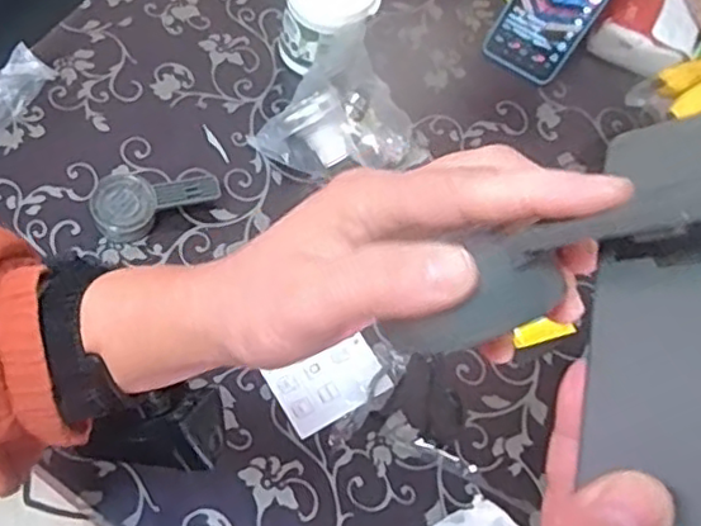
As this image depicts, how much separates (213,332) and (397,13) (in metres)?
0.657

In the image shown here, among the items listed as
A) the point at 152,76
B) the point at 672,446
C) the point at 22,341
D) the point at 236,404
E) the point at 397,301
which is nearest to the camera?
the point at 672,446

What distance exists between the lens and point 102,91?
71.5cm

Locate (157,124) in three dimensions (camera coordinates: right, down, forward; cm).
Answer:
(-19.3, -13.8, 71.5)

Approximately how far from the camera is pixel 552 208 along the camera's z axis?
0.692 ft

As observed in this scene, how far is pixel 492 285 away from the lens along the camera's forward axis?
0.728ft

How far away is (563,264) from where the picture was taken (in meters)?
0.248

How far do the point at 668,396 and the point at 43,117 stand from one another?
647 millimetres

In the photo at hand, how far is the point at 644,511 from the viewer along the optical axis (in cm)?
17.7

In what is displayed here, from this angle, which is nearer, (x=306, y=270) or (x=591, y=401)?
(x=591, y=401)

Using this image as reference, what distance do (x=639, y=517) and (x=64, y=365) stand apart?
0.654 ft

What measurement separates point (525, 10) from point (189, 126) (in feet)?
1.187

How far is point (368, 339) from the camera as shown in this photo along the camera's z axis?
0.671 meters

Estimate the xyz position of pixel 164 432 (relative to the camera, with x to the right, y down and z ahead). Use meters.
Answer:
(-0.082, 0.074, 0.315)

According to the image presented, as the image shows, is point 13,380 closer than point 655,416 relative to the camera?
No

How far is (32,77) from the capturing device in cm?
69.2

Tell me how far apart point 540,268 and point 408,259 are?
0.040 m

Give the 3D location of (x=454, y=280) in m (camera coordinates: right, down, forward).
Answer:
(0.027, 0.005, 0.213)

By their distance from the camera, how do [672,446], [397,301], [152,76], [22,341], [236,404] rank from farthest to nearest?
[152,76] → [236,404] → [22,341] → [397,301] → [672,446]

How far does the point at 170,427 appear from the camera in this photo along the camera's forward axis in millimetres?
315

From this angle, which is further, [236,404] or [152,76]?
[152,76]

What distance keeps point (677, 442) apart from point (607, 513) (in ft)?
0.086

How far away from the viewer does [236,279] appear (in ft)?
0.835
